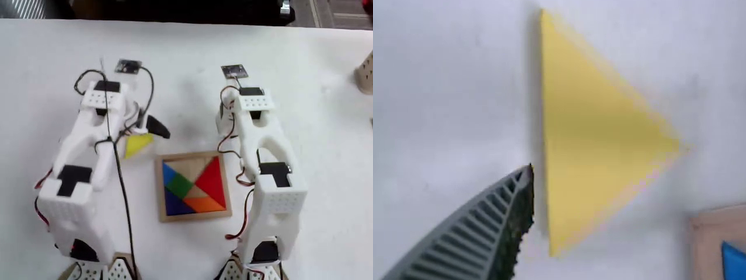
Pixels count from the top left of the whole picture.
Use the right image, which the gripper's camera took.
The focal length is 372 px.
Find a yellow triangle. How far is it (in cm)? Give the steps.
Position in the image: (591, 133)
Opposite edges: (543, 132), (670, 125)
Span in the image = sqrt((670 - 543)^2 + (132 - 125)^2) = 127 px
Actual span ≈ 4.5 cm
Distance from the camera = focal length * actual span / span in the image = 372 * 4.5 / 127 = 13.2 cm
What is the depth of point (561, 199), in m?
0.142
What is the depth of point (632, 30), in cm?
11.7
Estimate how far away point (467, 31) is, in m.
0.118
